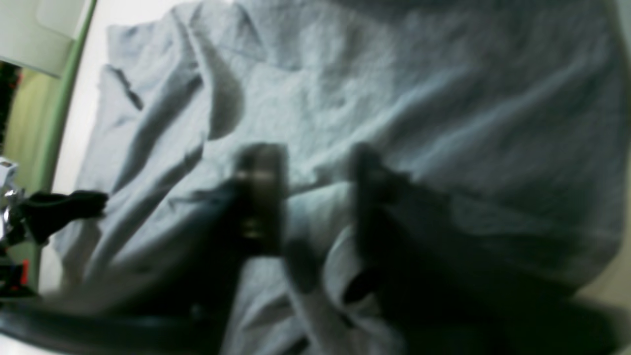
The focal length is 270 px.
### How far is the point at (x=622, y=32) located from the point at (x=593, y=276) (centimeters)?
10.8 centimeters

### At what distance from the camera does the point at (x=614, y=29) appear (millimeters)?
118 millimeters

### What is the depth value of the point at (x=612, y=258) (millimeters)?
106 millimeters

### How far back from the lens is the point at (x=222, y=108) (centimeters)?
24.4 centimeters

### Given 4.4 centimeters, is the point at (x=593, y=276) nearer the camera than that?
no

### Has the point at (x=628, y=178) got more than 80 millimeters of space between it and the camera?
yes

